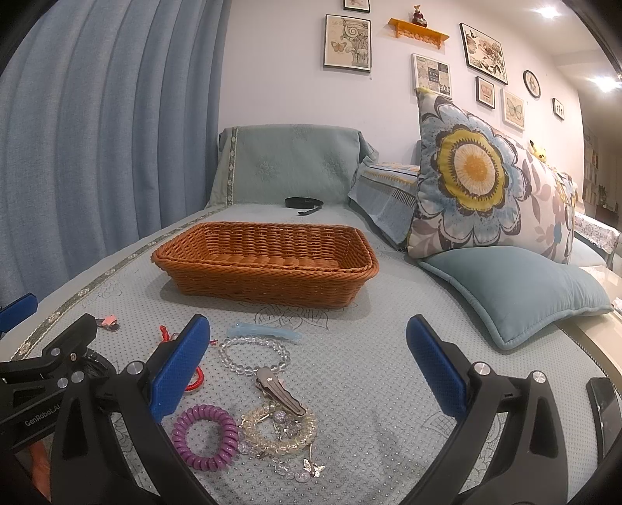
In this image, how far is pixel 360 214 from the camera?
3.360ft

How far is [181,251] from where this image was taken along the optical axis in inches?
12.88

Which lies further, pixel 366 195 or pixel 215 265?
pixel 366 195

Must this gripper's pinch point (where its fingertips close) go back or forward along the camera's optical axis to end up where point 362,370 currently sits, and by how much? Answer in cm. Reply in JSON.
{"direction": "forward", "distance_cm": 6.7}

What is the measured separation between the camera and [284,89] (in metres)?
1.201

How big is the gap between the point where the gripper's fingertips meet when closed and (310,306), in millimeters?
163

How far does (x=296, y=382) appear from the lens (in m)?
0.181

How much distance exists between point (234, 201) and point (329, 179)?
1.679 ft

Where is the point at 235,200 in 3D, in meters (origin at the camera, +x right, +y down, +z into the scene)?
(-0.391, -0.276, 1.202)

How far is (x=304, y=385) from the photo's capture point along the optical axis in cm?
17.7

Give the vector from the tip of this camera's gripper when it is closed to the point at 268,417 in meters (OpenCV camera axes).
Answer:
(-0.031, 0.086, 0.016)

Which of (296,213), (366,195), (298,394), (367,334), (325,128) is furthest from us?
(325,128)

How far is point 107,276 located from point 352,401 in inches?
17.89

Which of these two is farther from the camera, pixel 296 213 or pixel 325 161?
pixel 325 161

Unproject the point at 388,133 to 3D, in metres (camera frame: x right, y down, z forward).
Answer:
(0.492, -0.741, 1.300)

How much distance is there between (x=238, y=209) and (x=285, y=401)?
968 millimetres

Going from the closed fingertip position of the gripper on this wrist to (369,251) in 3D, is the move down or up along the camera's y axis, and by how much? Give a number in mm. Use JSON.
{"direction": "up", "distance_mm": 38}

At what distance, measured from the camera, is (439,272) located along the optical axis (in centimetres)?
39.6

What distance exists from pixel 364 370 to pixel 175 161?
1.008 metres

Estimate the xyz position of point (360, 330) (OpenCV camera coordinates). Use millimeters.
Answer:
(57, 87, 253)

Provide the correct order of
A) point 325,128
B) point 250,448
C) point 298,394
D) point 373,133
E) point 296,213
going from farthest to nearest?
point 373,133, point 325,128, point 296,213, point 298,394, point 250,448

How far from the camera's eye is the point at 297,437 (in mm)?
129

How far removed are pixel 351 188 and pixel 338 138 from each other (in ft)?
0.938

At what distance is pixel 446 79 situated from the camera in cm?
111.9

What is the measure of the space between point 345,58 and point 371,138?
1.849 ft

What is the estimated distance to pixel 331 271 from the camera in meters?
0.249
